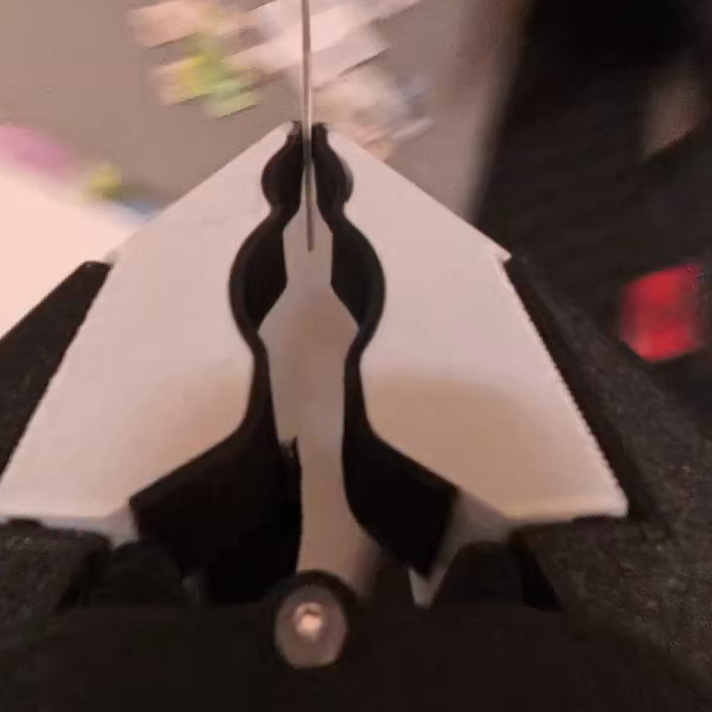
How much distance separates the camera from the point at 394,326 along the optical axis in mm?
86

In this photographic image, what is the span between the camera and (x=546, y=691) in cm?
5.6

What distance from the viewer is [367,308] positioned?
105 millimetres

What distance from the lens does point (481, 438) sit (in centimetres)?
7.6

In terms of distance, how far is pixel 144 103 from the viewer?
0.835 ft

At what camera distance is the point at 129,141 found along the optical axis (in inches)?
9.89

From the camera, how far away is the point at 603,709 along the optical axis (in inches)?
2.20

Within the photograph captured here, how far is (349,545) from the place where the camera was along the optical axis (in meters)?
0.295

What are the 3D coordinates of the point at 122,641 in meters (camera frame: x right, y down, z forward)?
(-0.018, 0.020, 0.056)

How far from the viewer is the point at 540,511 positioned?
7.0 centimetres

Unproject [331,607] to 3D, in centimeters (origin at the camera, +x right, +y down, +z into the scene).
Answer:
(-0.2, 1.9, 6.0)
